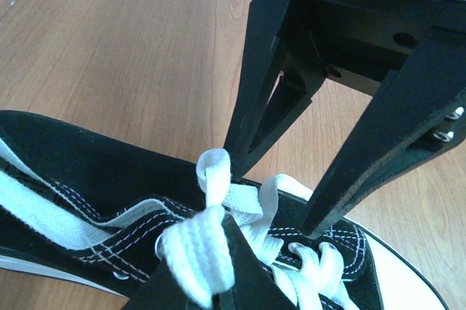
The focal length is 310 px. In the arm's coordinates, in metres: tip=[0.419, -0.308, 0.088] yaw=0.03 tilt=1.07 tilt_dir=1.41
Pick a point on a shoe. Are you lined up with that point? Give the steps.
Shoe: at (64, 202)
Spot straight below the gripper: (210, 232)
Gap right in the image ≈ -0.048 m
Gap up in the image ≈ 0.015 m
Image right, in the arm's axes = (cos(yaw), sin(yaw)) = (cos(0.03), sin(0.03)) = (1.000, 0.030)
Image up, in the arm's axes = (-sin(yaw), cos(yaw)) = (-0.030, 1.000)
Move = gap right × image right + gap up × image up = -0.048 × (1.000, 0.030) + 0.015 × (-0.030, 1.000) = (-0.048, 0.014) m
Goal = tip + move = (0.419, -0.308) + (-0.048, 0.014) = (0.371, -0.294) m
Distance to move = √((-0.048)² + 0.014²) = 0.050 m
Lined up (within 0.02 m)? 0.050 ≥ 0.02, so no
